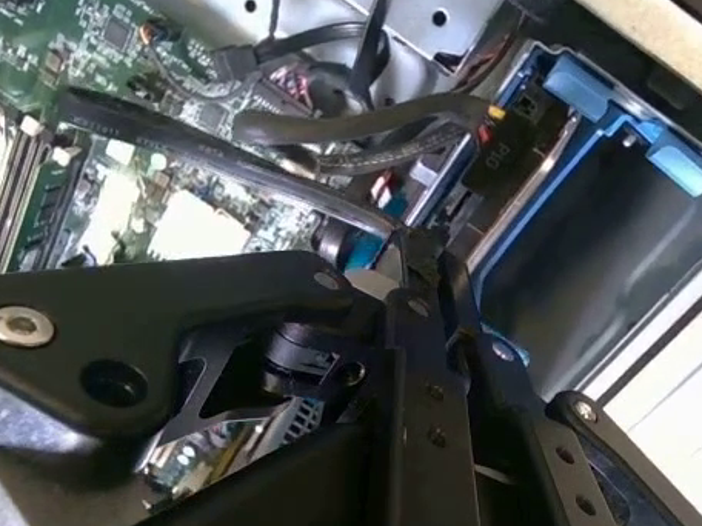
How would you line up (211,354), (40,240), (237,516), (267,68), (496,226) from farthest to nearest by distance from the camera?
(40,240) > (267,68) > (496,226) > (211,354) > (237,516)

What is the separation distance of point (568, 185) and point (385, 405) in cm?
23.7

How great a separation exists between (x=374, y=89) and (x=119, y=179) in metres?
0.147

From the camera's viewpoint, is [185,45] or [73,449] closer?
[73,449]

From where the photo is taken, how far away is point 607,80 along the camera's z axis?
14.8cm

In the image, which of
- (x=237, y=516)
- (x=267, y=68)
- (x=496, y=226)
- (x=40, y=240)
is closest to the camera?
(x=237, y=516)

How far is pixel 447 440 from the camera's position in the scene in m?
0.082

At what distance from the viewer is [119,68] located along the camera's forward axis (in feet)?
1.046

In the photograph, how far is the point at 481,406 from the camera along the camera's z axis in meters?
0.105

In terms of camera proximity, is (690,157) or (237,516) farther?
(690,157)

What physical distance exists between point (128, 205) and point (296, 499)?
30.2 cm

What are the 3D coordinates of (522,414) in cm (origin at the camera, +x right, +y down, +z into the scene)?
(2.7, 2.4, 9.4)

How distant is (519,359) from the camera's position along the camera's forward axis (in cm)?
11.8

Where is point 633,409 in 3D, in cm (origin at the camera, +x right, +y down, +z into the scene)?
(16.8, 8.7, 34.4)

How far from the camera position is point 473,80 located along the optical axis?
205mm

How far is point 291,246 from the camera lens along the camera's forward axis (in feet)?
1.085

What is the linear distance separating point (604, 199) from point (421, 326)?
0.583ft

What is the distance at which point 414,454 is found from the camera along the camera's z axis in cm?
7.7

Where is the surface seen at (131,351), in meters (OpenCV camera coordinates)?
(-0.027, 0.011, 0.077)

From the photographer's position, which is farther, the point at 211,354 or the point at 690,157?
the point at 690,157

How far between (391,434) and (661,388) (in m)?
0.313

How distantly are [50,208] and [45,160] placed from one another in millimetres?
29

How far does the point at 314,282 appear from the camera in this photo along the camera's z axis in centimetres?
10.9
